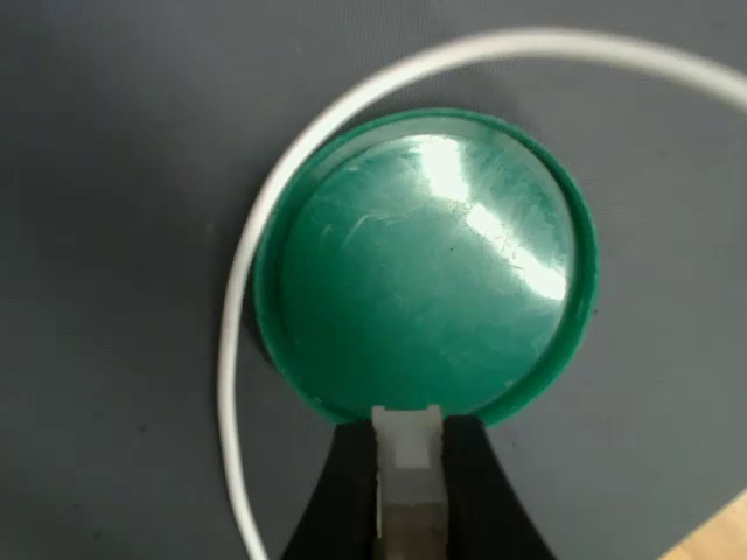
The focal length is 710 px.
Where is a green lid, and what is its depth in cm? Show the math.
Location: (425, 263)
Edges: (253, 262), (599, 270)
Apparent size = sqrt((599 - 253)^2 + (270 - 262)^2) = 346 px
Real size ≈ 9.2 cm
Distance = focal length * real size / apparent size = 710 * 9.2 / 346 = 18.9 cm
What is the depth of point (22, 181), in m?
0.174
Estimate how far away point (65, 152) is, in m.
0.173
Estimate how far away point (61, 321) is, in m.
0.185
